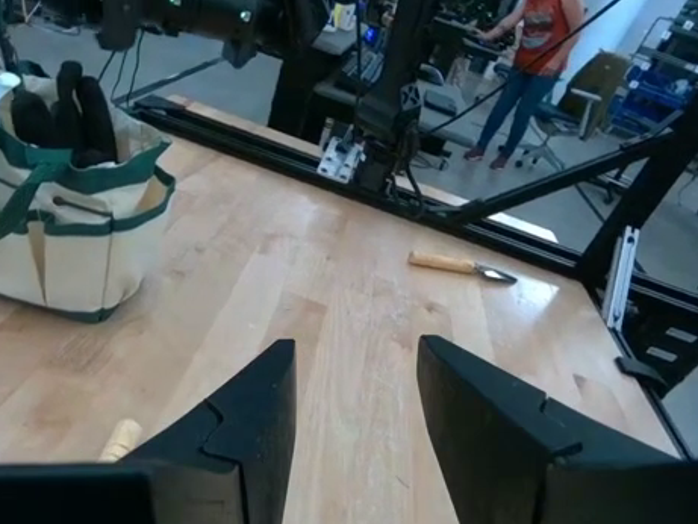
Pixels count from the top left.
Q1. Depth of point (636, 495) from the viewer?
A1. 46 millimetres or so.

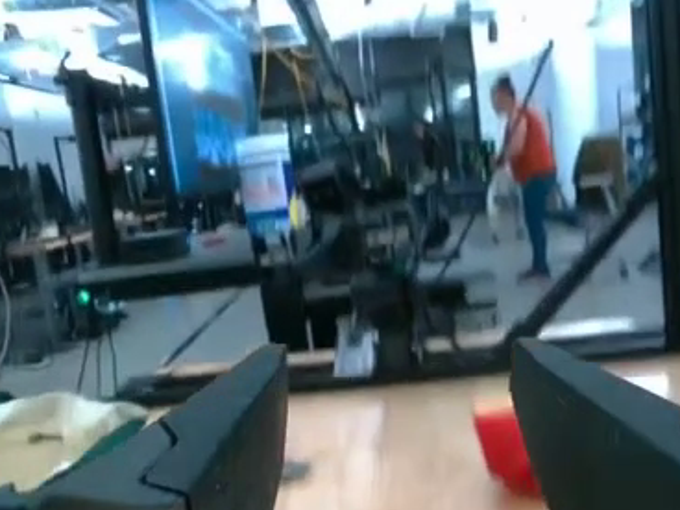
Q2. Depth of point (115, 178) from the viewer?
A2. 1195 millimetres or so.

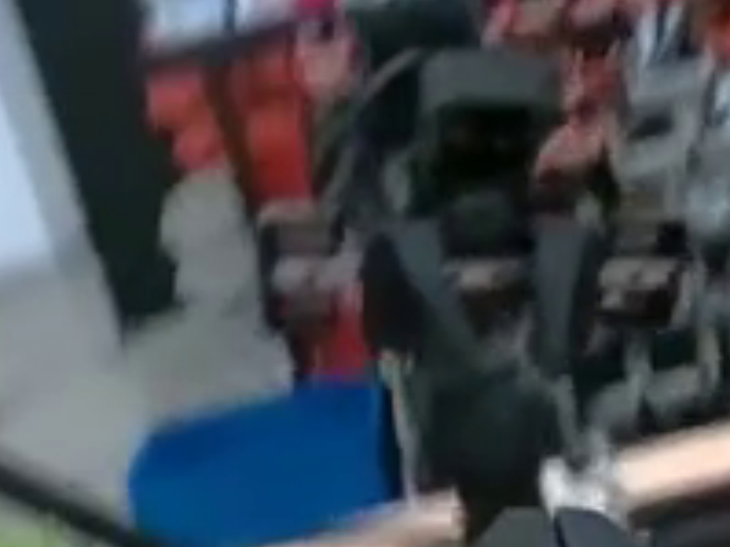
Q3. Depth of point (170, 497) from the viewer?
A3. 2294 millimetres or so.

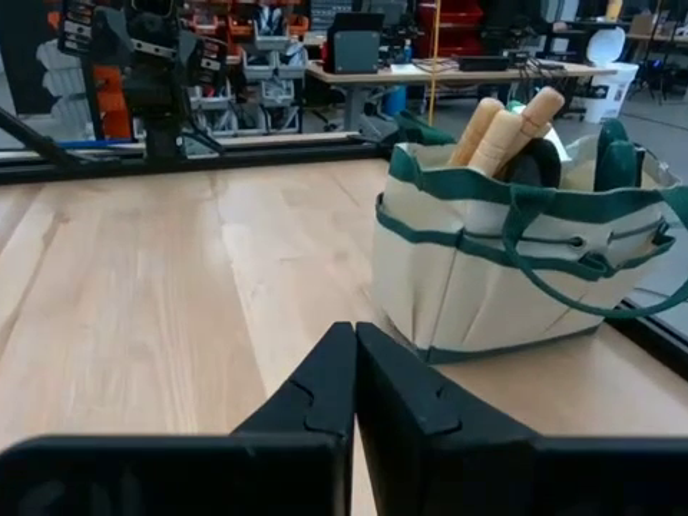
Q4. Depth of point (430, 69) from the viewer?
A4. 2509 millimetres or so.

